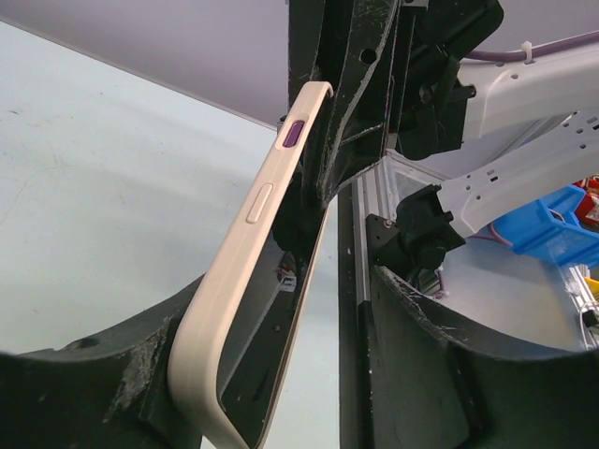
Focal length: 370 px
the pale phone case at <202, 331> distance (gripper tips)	7.1 centimeters.
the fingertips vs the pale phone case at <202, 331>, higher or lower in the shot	Higher.
